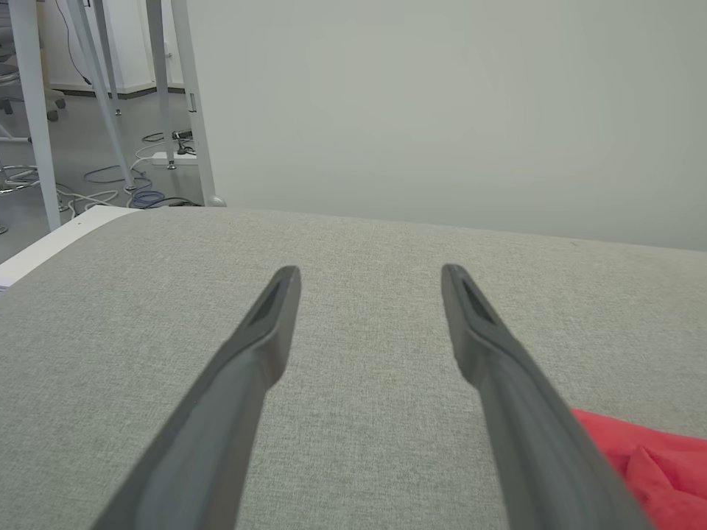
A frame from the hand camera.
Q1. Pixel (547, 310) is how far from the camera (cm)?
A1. 33.4 centimetres

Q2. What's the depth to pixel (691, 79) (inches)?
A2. 20.3 inches

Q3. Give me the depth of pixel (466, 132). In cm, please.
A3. 62.1 centimetres

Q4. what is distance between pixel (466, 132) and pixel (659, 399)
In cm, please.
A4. 49.4 centimetres

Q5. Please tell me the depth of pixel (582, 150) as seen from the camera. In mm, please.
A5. 607 millimetres

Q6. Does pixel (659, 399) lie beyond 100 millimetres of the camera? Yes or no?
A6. yes

